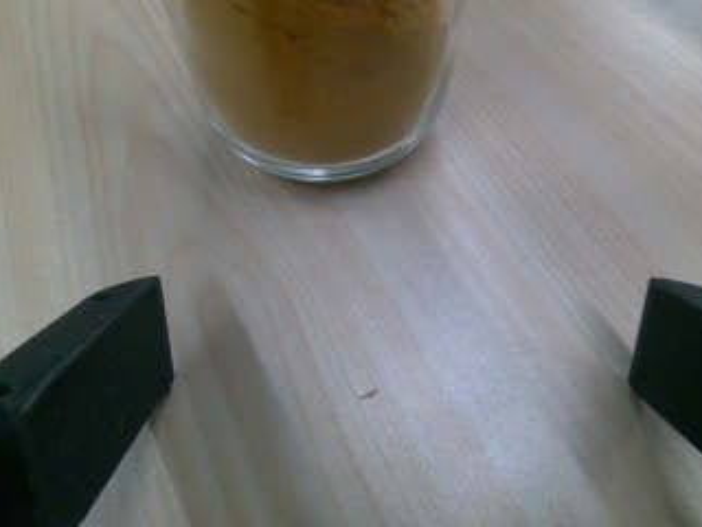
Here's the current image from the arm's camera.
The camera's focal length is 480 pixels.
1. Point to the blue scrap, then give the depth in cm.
I can't find the blue scrap in this picture.
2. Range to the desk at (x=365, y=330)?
13.6 centimeters
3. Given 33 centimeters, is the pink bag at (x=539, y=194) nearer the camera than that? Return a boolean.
I can't spot any pink bag.
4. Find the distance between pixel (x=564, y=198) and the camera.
15.1 centimeters
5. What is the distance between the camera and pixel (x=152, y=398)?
9.3 centimeters
